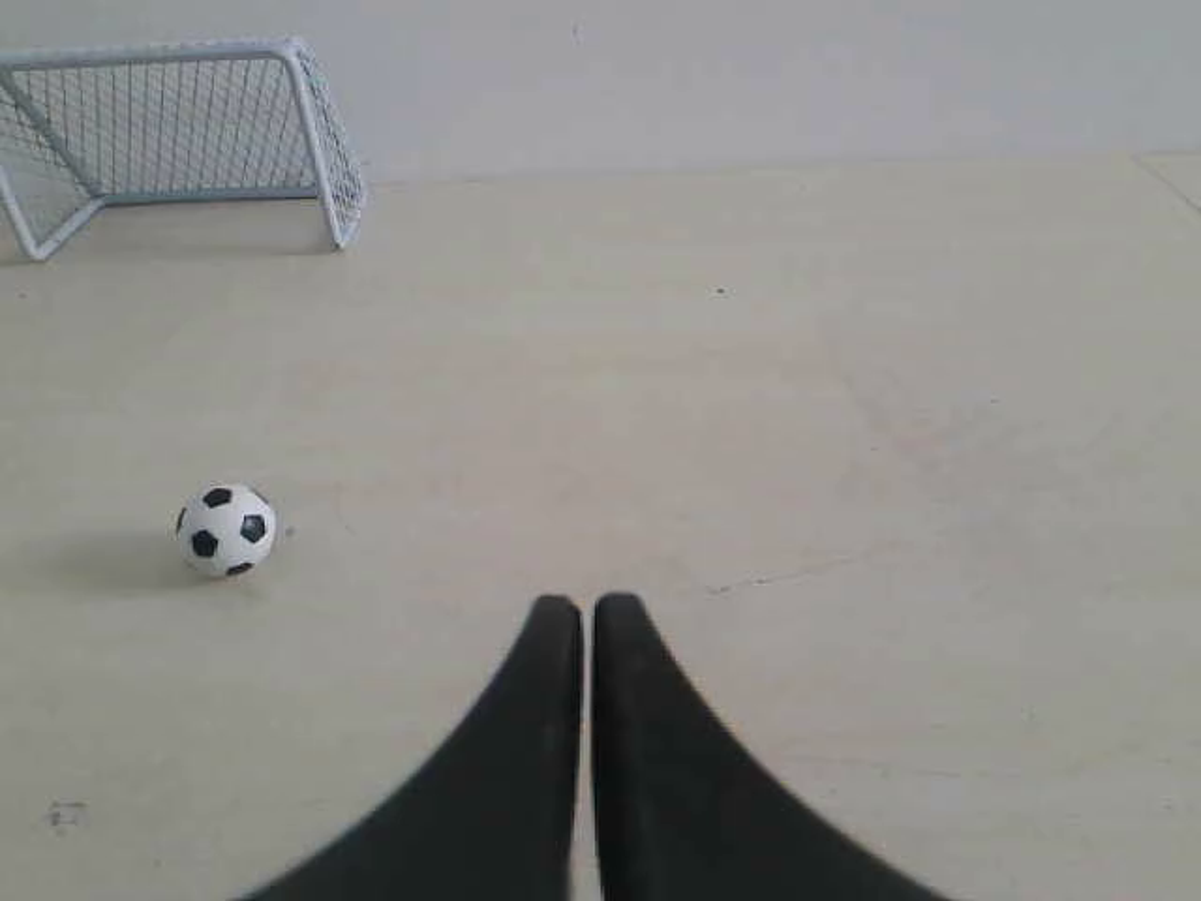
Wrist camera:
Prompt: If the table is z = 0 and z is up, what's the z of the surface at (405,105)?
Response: 5.5 centimeters

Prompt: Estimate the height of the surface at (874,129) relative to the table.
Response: 2.4 centimeters

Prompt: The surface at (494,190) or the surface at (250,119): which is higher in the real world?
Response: the surface at (250,119)

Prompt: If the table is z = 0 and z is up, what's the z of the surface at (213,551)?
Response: 2.3 centimeters

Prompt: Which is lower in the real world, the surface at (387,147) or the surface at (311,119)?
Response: the surface at (387,147)

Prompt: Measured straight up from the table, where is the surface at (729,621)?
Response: 0.0 centimeters

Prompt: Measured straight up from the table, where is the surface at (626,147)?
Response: 1.9 centimeters

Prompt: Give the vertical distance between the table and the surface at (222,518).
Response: 3.2 centimeters

